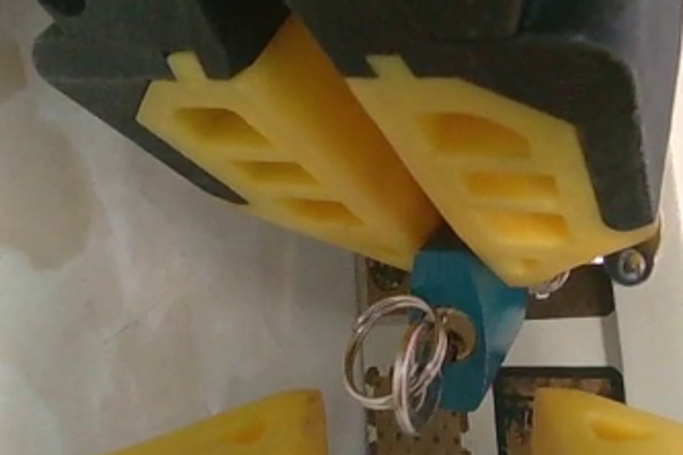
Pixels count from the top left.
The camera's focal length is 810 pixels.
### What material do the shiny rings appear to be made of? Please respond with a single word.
Metal

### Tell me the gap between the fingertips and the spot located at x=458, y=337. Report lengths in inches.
0.7

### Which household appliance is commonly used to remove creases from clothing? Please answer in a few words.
A clothes iron

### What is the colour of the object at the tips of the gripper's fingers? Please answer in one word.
Blue

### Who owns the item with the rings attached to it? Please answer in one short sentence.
The photo does not show who owns it.

